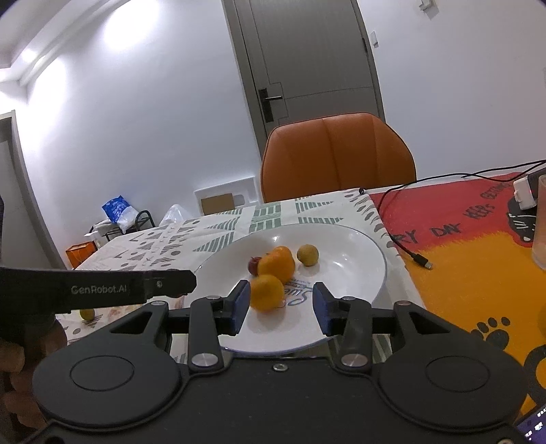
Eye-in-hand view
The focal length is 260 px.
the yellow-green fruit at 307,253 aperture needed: 1.0 in
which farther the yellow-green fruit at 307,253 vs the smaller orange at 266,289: the yellow-green fruit
